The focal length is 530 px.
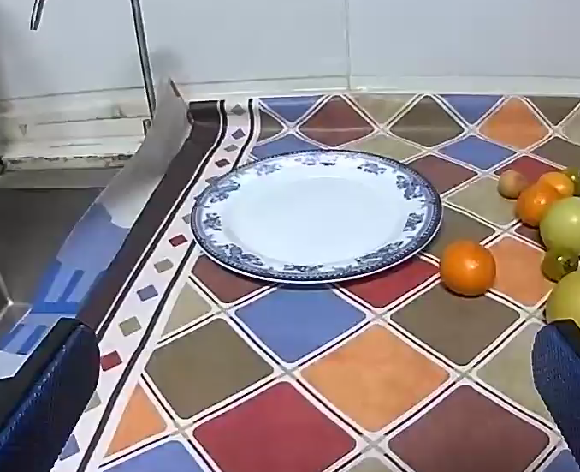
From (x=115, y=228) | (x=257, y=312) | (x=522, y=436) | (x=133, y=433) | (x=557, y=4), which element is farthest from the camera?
(x=557, y=4)

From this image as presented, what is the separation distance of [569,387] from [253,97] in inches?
22.75

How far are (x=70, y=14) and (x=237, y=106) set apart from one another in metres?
0.262

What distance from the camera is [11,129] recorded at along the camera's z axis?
27.23 inches

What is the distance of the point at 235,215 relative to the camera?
1.558ft

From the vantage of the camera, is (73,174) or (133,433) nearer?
(133,433)

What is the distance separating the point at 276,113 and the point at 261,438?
43.1cm

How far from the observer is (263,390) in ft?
1.032

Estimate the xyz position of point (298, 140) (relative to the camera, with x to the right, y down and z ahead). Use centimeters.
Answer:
(0.9, -11.4, 61.9)

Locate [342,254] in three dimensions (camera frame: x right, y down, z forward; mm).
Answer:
(42, 15, 417)

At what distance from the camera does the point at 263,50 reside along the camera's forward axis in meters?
0.616

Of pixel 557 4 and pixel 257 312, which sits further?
pixel 557 4

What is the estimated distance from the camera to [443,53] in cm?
59.5

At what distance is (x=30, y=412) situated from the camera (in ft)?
0.261

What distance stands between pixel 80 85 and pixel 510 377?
62.9 cm

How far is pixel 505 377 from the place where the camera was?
30.1cm

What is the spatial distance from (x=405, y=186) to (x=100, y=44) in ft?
1.428

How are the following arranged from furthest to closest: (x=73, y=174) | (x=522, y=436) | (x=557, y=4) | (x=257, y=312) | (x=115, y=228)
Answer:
(x=73, y=174)
(x=557, y=4)
(x=115, y=228)
(x=257, y=312)
(x=522, y=436)

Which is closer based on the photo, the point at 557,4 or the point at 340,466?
the point at 340,466

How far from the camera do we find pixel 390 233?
1.424 feet

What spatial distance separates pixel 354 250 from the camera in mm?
420

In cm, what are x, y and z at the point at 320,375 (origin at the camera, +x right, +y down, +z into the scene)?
(1.8, 8.8, 32.1)

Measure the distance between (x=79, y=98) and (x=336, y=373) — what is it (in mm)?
544
